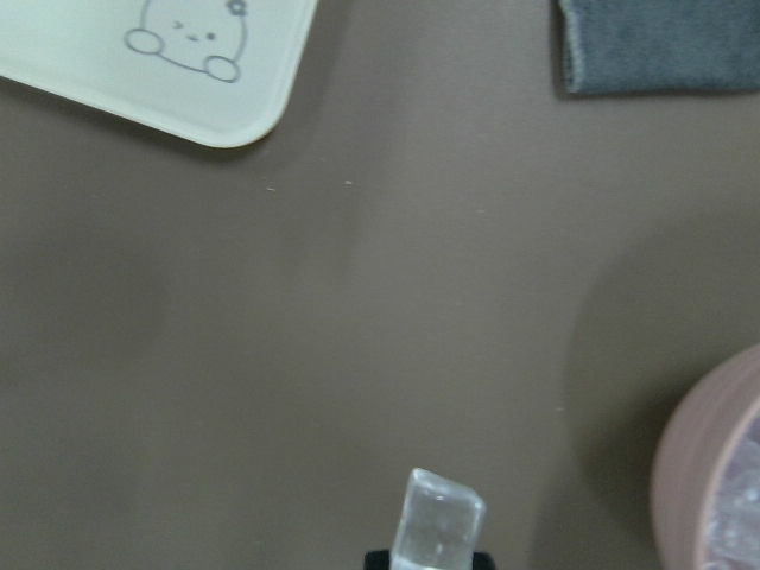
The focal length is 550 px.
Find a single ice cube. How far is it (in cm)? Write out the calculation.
Location: (442, 523)
Opposite edges: (400, 517), (478, 536)
Size in the image = sqrt((478 - 400)**2 + (536 - 517)**2) = 80 px
Actual size ~ 2.1 cm
Distance from the camera = focal length * actual size / size in the image = 550 * 2.1 / 80 = 14.4 cm
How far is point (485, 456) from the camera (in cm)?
31.3
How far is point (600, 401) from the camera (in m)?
0.32
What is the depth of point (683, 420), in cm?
26.5
